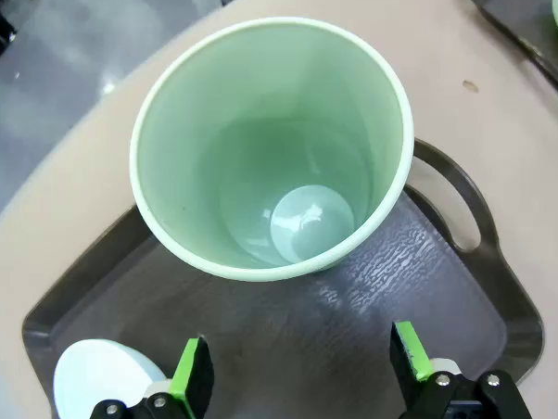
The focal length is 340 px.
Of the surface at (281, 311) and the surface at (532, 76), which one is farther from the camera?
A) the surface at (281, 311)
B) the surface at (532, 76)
B)
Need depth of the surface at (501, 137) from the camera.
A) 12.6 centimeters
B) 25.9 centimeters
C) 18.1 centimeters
B)
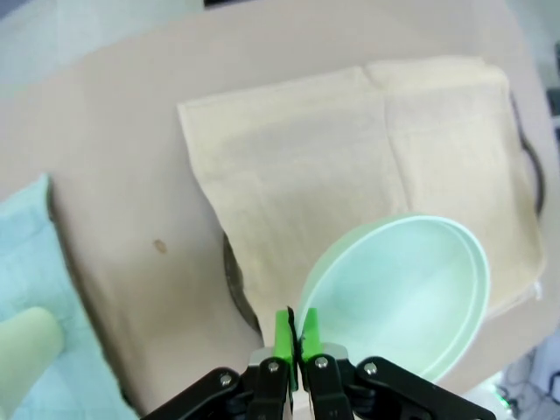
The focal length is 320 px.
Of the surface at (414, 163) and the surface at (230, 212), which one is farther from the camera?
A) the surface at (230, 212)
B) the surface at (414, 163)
B)
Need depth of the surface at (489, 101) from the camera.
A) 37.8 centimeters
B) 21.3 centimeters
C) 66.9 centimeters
A)
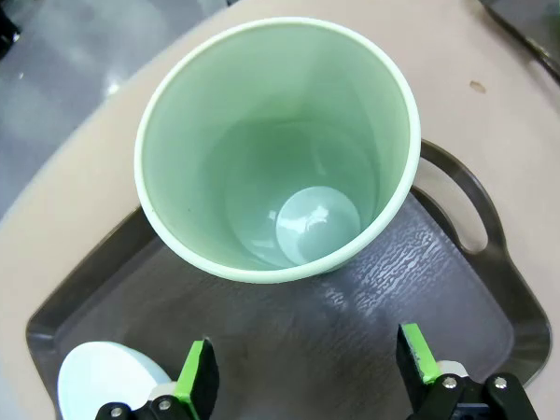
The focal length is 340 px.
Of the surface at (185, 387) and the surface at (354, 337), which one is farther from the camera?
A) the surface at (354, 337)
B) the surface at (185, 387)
A)
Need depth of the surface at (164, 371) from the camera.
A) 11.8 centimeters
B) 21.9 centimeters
B)
